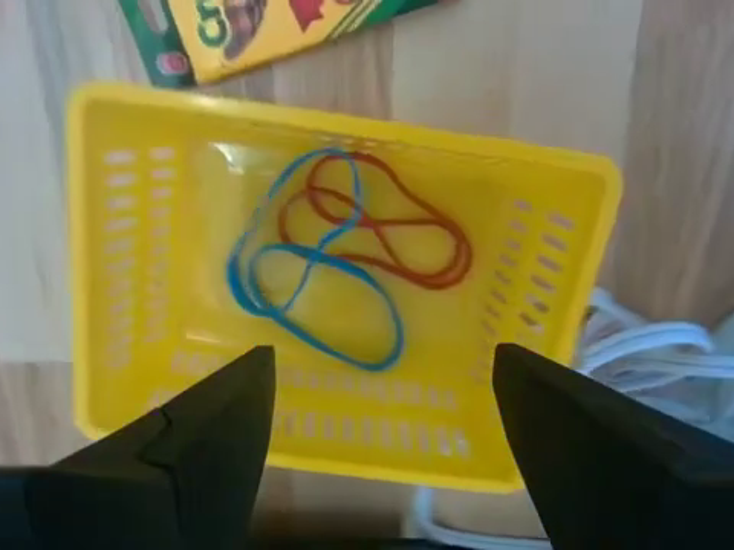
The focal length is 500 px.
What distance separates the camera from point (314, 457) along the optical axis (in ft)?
0.550

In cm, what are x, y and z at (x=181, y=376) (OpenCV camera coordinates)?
(-7.4, 4.0, 19.2)

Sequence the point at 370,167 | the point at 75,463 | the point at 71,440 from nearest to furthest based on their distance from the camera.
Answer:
1. the point at 75,463
2. the point at 370,167
3. the point at 71,440

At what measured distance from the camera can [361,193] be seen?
0.190m

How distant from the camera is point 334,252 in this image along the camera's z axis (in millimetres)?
198

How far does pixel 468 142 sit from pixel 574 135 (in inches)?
3.04

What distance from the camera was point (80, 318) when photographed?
0.148m

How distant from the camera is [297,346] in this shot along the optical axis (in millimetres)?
209

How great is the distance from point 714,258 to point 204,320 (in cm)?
21.2

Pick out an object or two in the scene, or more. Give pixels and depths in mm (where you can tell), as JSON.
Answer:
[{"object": "yellow basket", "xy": [130, 306], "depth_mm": 169}, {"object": "blue rubber band", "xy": [311, 291]}]

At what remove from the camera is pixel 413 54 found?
17.9 centimetres

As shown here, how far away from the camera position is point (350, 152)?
18.4 centimetres

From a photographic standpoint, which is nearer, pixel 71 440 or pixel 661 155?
pixel 661 155

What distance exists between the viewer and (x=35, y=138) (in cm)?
18.3

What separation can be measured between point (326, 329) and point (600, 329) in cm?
10.7

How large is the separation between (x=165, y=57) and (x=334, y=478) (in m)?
0.194

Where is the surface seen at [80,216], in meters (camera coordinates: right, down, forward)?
(-0.083, -0.017, 0.139)

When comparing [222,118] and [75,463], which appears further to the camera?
[222,118]
